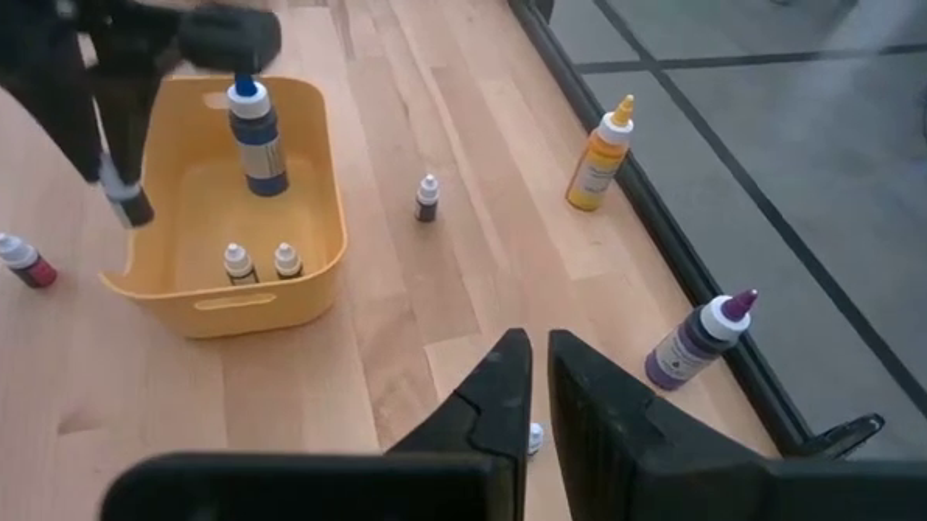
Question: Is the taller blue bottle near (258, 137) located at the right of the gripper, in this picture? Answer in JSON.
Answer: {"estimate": false}

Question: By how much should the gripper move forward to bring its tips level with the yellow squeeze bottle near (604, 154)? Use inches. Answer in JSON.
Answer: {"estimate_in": 14.0}

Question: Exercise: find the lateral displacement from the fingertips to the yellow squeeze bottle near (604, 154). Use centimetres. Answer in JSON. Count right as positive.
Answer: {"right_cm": 9.6}

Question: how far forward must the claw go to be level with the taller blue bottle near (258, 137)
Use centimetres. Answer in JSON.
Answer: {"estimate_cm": 30.5}

